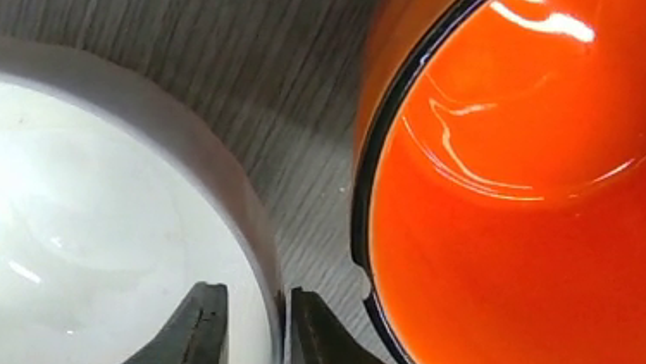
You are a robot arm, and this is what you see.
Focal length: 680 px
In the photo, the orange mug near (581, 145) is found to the right of the gripper.
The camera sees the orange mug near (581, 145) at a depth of 16.5 cm.
